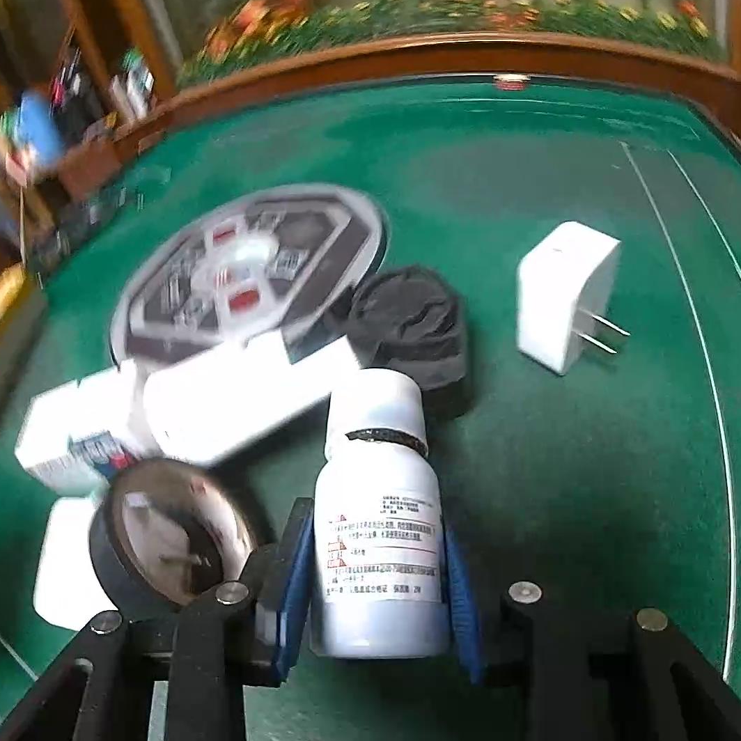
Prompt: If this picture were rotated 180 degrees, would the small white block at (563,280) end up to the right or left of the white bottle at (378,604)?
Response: Left.

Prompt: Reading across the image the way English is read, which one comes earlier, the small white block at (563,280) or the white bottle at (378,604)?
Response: The white bottle.

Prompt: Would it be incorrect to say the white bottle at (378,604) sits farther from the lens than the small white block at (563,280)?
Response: Yes.

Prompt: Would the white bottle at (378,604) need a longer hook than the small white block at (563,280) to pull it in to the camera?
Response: No.

